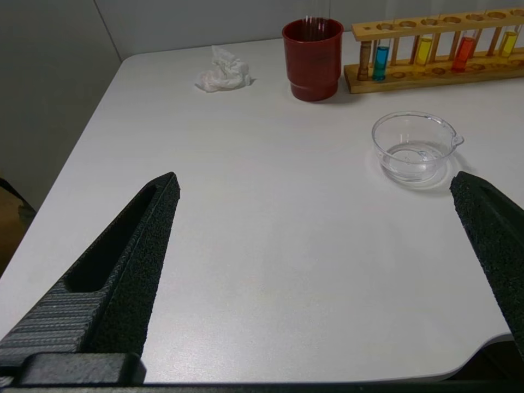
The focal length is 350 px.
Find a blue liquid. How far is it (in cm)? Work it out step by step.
Pixel: (383, 49)
Edges: (378, 80), (382, 46)
Apparent span = √((382 - 378)² + (80 - 46)²) = 34 px
Actual span ≈ 4.5 cm
Depth = focal length · actual span / apparent span = 350 · 4.5 / 34 = 46.3 cm
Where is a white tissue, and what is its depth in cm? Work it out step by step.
Pixel: (225, 78)
Edges: (219, 90), (235, 56)
Apparent span = √((235 - 219)² + (90 - 56)²) = 38 px
Actual span ≈ 5.9 cm
Depth = focal length · actual span / apparent span = 350 · 5.9 / 38 = 54.3 cm
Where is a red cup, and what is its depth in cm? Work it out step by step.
Pixel: (313, 56)
Edges: (286, 60), (340, 59)
Apparent span = √((340 - 286)² + (60 - 59)²) = 54 px
Actual span ≈ 7.2 cm
Depth = focal length · actual span / apparent span = 350 · 7.2 / 54 = 46.7 cm
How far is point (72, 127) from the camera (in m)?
0.803
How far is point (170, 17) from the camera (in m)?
0.632
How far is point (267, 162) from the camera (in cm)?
42.0
